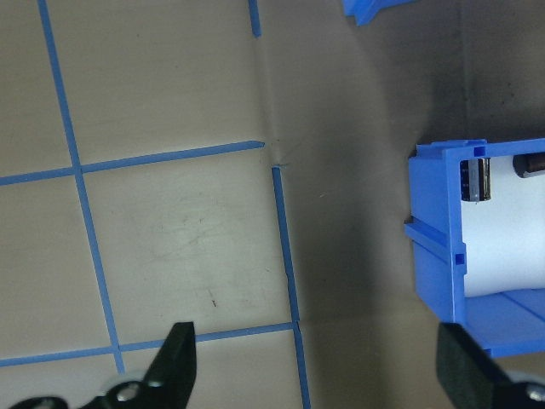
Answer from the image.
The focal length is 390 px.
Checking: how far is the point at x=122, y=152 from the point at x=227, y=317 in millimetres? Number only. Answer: 244
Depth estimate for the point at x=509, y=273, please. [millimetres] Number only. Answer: 493
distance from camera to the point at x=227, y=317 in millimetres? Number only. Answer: 507
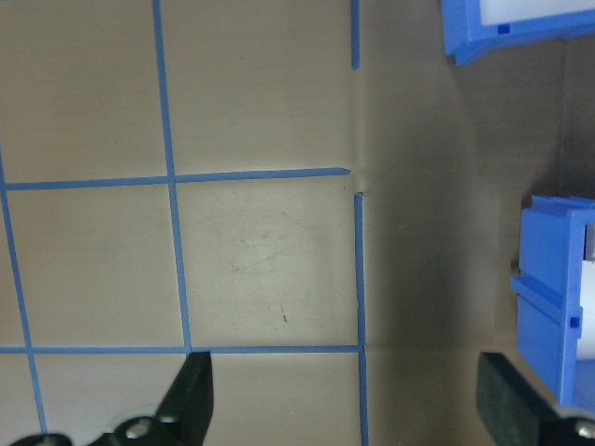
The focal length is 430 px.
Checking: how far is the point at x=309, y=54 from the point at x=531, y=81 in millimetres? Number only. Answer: 256
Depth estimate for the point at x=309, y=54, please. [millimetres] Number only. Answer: 512
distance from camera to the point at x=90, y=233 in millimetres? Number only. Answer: 584
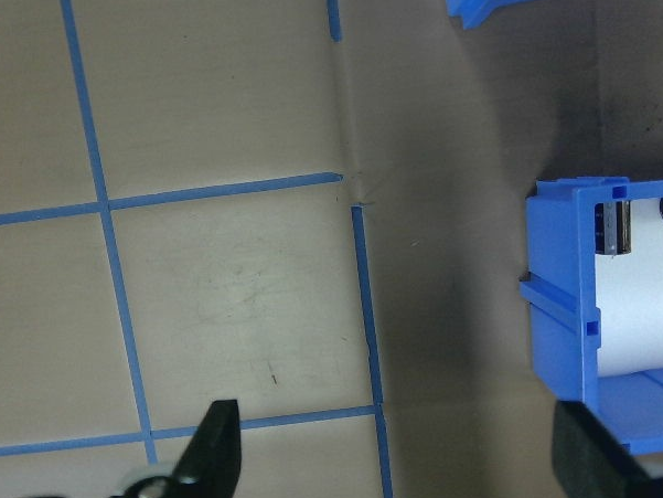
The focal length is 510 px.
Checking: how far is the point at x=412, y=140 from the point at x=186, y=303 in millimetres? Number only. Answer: 267
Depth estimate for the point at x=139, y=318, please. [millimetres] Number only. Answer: 507
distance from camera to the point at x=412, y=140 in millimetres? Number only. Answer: 473
